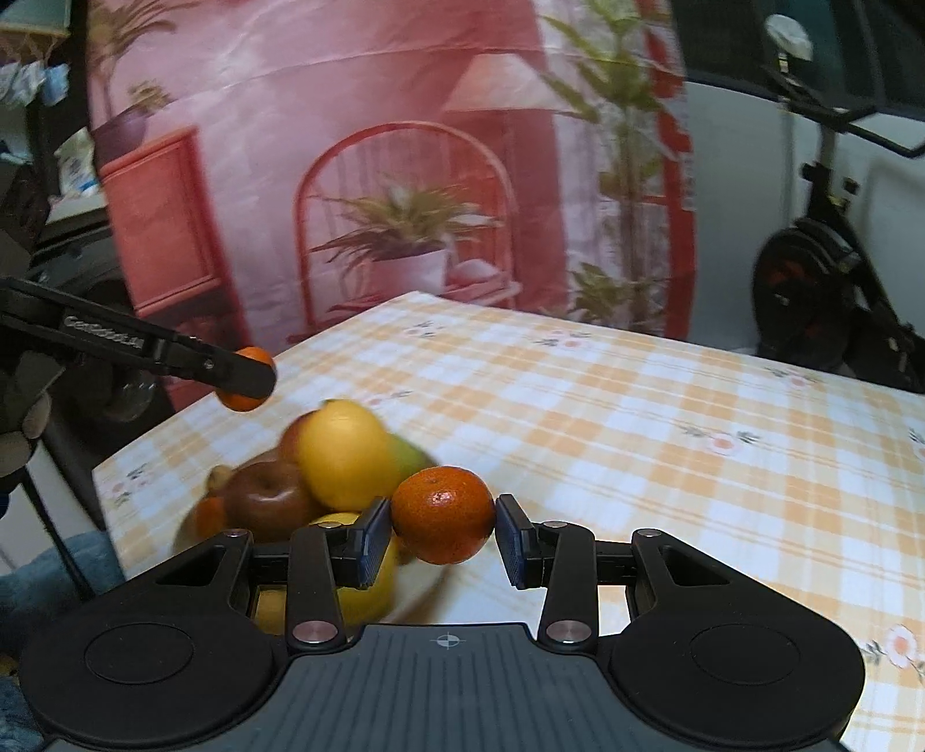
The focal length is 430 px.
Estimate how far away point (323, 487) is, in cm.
21.9
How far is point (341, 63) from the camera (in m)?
0.547
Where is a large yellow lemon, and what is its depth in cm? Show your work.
Position in the image: (345, 453)
Edge pixels: (304, 477), (388, 433)
Size in the image = sqrt((388 - 304)^2 + (477 - 433)^2) = 95 px
Actual size: about 5.2 cm
Distance = focal length * actual size / size in the image = 430 * 5.2 / 95 = 23.5 cm
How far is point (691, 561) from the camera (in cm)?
7.4
